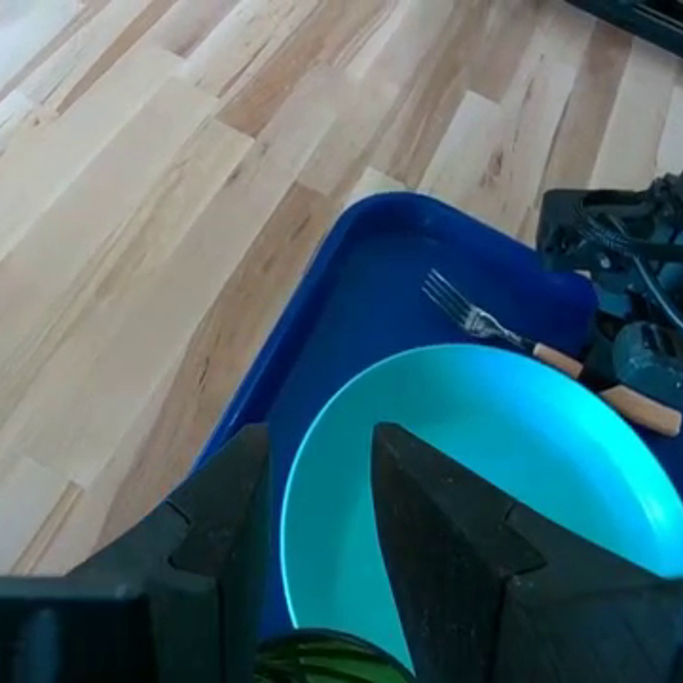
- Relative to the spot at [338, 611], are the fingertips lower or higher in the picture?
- Higher.
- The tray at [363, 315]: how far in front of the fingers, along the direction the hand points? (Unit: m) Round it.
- Approximately 0.33m.
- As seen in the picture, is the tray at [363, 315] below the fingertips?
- No.
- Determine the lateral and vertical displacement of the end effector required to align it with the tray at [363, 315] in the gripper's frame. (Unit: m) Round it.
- 0.05m to the right; 0.07m down.
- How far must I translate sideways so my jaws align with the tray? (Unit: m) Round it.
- 0.05m to the right.
